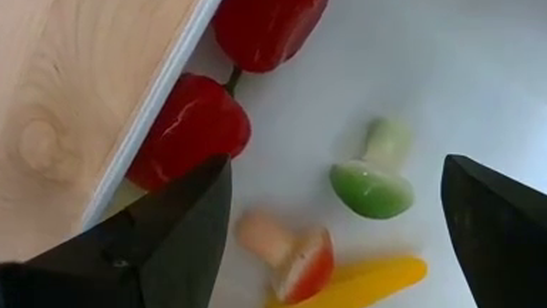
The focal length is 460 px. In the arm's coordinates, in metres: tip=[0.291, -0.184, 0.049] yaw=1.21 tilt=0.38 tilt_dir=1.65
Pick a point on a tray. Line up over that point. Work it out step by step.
Tray: at (462, 19)
Where the gripper would land: (257, 122)
Error right in the image ≈ 0.077 m
Error up in the image ≈ 0.034 m
Image right, in the arm's axes = (cos(yaw), sin(yaw)) = (cos(1.21), sin(1.21)) = (0.353, 0.936)
Image up, in the arm's axes = (-sin(yaw), cos(yaw)) = (-0.936, 0.353)
Move = error right × image right + error up × image up = 0.077 × (0.353, 0.936) + 0.034 × (-0.936, 0.353) = (-0.005, 0.084) m
Goal = tip + move = (0.291, -0.184) + (-0.005, 0.084) = (0.286, -0.100) m
Distance to move = √((-0.005)² + 0.084²) = 0.084 m
Lined up before the move (within 0.02 m)? 0.084 ≥ 0.02, so no
